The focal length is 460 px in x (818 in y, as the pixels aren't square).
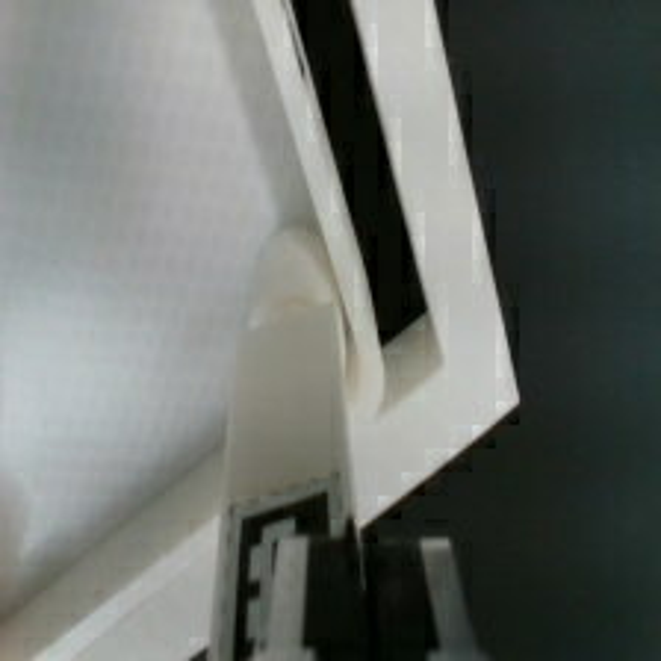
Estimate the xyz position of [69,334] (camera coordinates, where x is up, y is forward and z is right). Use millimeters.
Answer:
(-2, 176, -100)

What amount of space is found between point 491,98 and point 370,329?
64 millimetres

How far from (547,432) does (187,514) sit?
143mm

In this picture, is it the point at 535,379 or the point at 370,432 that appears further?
the point at 535,379

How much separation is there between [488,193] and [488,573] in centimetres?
9.6

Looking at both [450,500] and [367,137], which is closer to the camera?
[367,137]

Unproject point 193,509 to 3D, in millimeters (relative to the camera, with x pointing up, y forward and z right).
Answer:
(-38, 174, -53)

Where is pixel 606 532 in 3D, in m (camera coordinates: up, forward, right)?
(-0.050, 0.202, 0.117)

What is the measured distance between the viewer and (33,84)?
158 mm

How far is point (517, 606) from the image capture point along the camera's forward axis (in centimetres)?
20.9

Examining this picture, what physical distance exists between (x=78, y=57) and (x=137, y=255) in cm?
4.1

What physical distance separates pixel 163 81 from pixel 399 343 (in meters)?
0.099

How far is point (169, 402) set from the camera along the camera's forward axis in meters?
0.183

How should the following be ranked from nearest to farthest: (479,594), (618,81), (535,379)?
(618,81) → (535,379) → (479,594)

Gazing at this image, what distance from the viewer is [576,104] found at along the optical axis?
16.5 cm

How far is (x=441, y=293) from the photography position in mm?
149

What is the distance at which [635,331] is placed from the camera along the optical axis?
0.600 feet

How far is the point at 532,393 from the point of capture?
188 mm

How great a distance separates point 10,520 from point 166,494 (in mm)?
66

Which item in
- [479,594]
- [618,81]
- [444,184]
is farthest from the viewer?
[479,594]

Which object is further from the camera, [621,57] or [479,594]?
[479,594]

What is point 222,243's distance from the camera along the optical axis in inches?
6.70

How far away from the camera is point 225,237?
0.170 m
